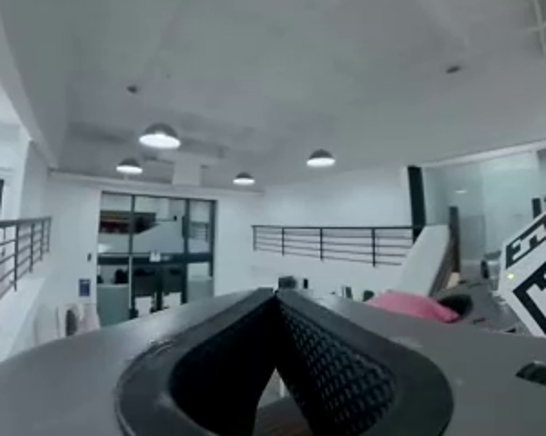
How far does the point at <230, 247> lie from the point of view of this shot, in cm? 918
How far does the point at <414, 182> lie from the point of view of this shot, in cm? 571
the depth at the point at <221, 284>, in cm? 898
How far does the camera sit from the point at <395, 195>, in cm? 574
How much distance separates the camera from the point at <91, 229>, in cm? 653
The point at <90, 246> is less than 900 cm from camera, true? Yep.
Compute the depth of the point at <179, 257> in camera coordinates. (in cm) 841
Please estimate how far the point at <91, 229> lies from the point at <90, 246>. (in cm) 43
